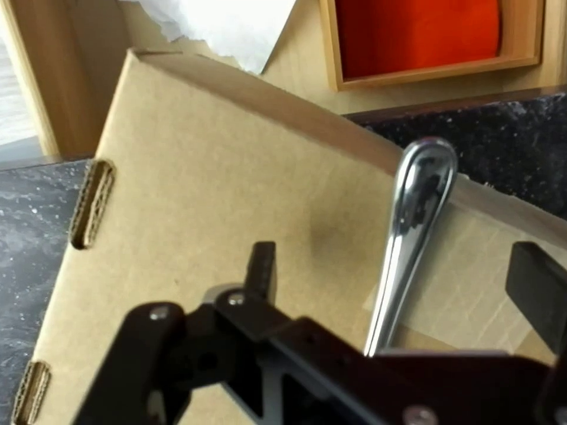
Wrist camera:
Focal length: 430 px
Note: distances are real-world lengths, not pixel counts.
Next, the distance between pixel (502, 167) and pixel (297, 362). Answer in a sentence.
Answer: That's roughly 21.0 centimeters.
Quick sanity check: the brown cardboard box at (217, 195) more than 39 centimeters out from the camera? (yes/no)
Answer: no
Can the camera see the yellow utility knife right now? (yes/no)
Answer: no
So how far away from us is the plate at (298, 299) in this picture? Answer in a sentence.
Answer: I'd need a view that shows the plate, and this one doesn't.
